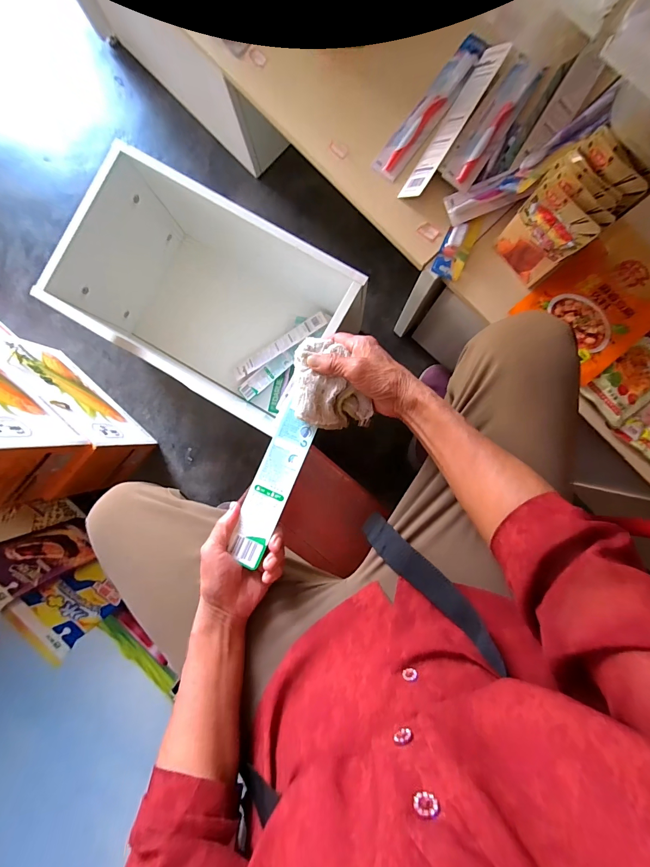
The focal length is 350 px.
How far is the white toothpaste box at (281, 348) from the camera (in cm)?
78.8
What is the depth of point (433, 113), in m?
0.492
